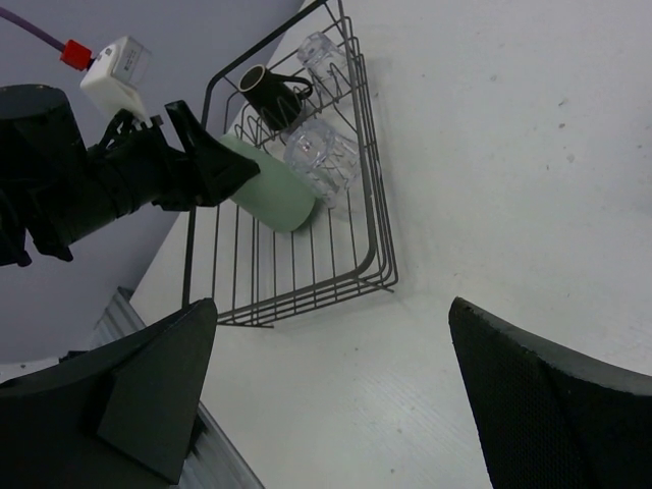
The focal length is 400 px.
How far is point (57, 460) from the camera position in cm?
6.5

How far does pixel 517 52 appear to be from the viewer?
0.452m

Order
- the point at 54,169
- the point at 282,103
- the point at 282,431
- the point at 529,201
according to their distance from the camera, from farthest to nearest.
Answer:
1. the point at 282,103
2. the point at 282,431
3. the point at 529,201
4. the point at 54,169

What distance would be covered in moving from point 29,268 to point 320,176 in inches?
21.99

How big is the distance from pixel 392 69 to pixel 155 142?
0.352m

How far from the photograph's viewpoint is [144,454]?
0.305 feet

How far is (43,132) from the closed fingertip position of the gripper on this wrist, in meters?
0.254

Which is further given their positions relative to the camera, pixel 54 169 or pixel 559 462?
pixel 54 169

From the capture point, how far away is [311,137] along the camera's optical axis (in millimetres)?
432

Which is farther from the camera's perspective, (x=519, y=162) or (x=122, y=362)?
(x=519, y=162)

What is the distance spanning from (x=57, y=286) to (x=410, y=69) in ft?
2.263

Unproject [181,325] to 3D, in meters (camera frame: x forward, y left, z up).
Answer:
(0.116, 0.044, -0.022)

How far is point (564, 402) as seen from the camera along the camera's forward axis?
0.073 metres

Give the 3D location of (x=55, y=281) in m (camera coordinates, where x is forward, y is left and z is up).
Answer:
(0.698, 0.491, -0.054)

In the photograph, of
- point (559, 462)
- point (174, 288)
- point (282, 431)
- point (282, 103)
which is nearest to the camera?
point (559, 462)

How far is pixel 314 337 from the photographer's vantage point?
18.82 inches

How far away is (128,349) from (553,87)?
0.465 meters

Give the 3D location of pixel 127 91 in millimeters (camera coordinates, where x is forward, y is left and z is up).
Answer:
(328, 171, 132)

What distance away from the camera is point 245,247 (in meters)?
0.609

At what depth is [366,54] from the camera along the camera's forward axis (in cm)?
60.3

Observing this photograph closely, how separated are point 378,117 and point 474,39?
149 mm

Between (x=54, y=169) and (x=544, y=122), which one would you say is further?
(x=544, y=122)

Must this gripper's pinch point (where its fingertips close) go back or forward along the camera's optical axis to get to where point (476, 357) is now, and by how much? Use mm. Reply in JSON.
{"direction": "back", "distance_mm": 30}

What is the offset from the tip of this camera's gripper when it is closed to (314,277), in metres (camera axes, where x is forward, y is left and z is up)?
(0.357, 0.024, -0.016)

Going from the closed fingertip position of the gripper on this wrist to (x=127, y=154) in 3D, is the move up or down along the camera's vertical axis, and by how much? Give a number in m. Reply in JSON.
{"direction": "up", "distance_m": 0.101}

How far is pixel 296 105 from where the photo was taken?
595 millimetres

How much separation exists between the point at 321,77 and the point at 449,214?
270mm
